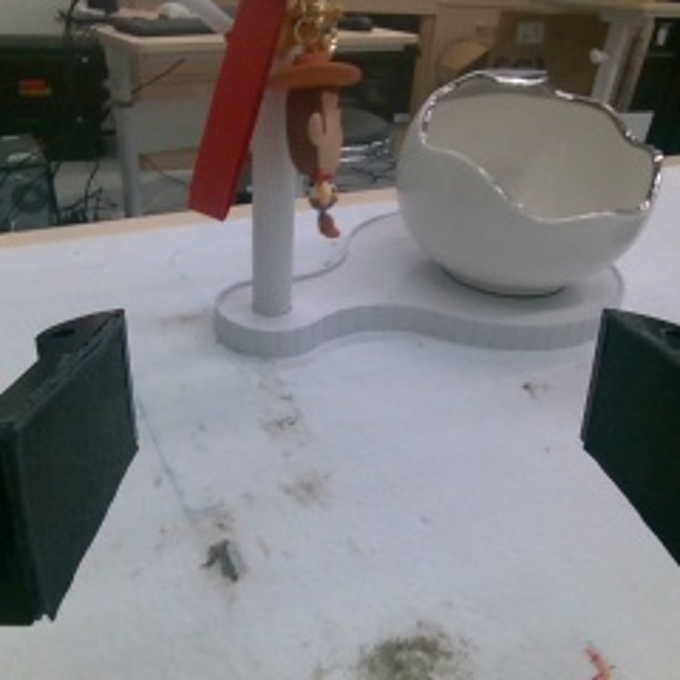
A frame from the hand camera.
From the camera's viewpoint, the farther of the red tag @ (253, 35) and the white bowl is the white bowl.
